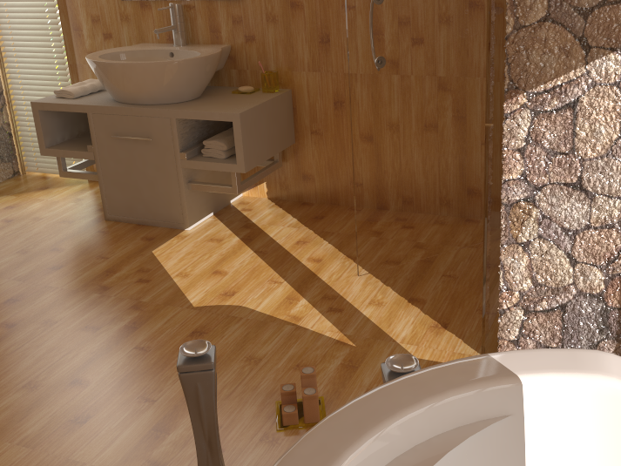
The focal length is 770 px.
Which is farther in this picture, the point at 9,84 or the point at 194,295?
the point at 9,84

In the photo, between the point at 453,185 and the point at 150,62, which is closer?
the point at 453,185

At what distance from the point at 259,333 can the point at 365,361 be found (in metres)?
0.41

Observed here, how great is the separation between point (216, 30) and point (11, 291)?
1.53 meters

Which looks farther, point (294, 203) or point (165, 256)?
point (294, 203)

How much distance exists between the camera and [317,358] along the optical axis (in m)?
2.50

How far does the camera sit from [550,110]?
1.98 metres

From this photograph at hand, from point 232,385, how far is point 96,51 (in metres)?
2.04

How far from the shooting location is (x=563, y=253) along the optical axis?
6.92 feet

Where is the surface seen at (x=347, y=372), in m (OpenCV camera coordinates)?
(0.11, 0.43, 2.41)

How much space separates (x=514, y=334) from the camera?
227cm

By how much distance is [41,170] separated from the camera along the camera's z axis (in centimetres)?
457

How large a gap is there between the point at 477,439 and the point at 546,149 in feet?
3.69

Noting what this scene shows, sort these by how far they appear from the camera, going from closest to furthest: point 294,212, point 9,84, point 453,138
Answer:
1. point 453,138
2. point 294,212
3. point 9,84

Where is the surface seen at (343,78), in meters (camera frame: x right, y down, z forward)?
(0.15, -0.71, 3.55)

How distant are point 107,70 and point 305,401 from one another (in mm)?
1972

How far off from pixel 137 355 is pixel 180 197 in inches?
44.4

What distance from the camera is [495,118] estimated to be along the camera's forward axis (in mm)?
2051

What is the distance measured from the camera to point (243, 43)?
3.71m

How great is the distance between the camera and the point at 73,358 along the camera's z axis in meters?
2.61

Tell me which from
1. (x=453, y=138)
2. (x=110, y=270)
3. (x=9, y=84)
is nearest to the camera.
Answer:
(x=453, y=138)

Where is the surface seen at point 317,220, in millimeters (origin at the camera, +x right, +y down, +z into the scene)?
(34, -58, 3634)

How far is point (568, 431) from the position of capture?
3.65 feet
